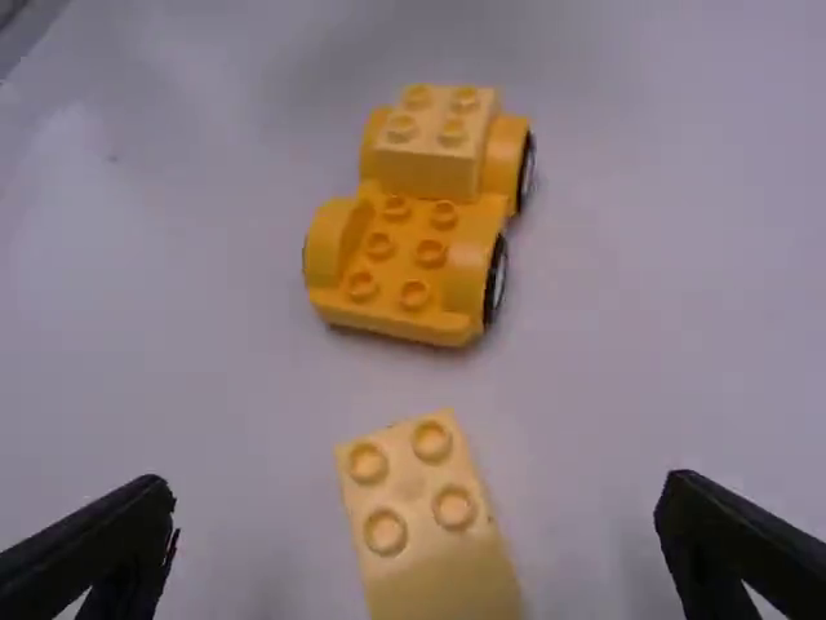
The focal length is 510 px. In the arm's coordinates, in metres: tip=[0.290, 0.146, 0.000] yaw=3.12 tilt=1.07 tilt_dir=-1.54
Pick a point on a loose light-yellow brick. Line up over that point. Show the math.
Loose light-yellow brick: pixel (420, 505)
Going straight down, the gripper lands at: (427, 526)
Offset right in the picture ≈ -0.002 m
Offset up in the picture ≈ 0.005 m
Picture right, in the arm's axes = (cos(yaw), sin(yaw)) = (cos(3.12), sin(3.12)) = (-1.000, 0.022)
Picture up, in the arm's axes = (-sin(yaw), cos(yaw)) = (-0.022, -1.000)
Move = offset right * picture right + offset up * picture up = -0.002 * (-1.000, 0.022) + 0.005 * (-0.022, -1.000) = (0.002, -0.005) m
Goal = tip + move = (0.290, 0.146) + (0.002, -0.005) = (0.292, 0.141) m
Distance to move = sqrt(0.002^2 + (-0.005)^2) = 0.005 m
Already lined up (within 0.02 m)? 0.005 < 0.02, so yes
